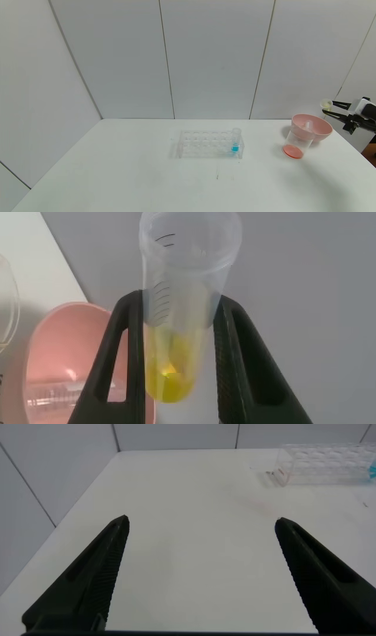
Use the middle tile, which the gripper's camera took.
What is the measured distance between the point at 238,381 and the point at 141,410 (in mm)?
28

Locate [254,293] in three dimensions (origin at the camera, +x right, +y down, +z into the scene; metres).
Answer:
(0.066, -0.025, 0.328)

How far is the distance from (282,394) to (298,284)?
248 millimetres

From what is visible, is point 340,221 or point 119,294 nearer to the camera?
point 340,221

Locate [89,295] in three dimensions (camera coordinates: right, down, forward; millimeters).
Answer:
(-124, -29, 383)

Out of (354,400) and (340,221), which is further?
(354,400)

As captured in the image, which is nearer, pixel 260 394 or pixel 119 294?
pixel 260 394

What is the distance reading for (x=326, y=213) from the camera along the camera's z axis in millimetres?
287

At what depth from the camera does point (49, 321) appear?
0.235 m

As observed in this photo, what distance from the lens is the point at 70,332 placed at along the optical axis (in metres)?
0.281

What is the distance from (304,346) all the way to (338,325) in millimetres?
37

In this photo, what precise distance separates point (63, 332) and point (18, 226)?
0.470 ft

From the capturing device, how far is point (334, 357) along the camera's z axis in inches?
13.02

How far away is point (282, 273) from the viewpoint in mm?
314

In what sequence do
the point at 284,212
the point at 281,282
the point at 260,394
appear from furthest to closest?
1. the point at 281,282
2. the point at 284,212
3. the point at 260,394

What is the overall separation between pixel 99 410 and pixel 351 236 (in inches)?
11.15

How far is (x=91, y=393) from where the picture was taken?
0.081m

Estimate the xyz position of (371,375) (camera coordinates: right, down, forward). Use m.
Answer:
(0.179, 0.056, 0.328)

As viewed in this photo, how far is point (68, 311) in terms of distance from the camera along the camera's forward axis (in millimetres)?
255

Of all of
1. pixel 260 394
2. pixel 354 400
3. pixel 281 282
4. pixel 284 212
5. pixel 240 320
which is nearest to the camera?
pixel 260 394

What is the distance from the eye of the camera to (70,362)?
29.5cm

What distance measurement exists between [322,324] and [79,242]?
0.918ft

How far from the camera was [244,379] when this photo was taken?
0.088 meters
